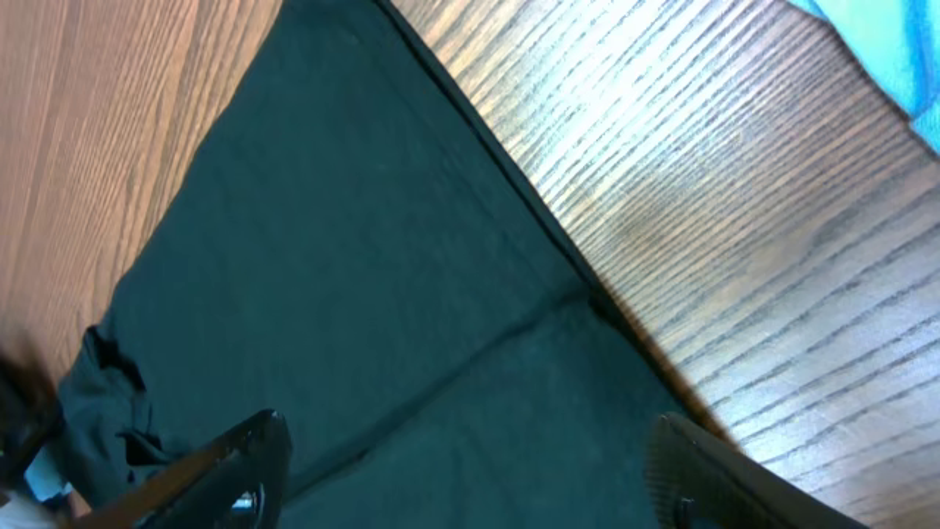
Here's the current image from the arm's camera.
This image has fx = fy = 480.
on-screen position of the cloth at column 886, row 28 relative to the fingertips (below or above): above
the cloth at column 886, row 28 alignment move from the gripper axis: 0.120 m right; 0.076 m up
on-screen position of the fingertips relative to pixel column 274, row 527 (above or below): above
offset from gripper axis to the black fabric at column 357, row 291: 0.062 m left; 0.055 m down
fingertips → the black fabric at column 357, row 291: 0.184 m
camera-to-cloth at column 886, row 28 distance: 0.136 m
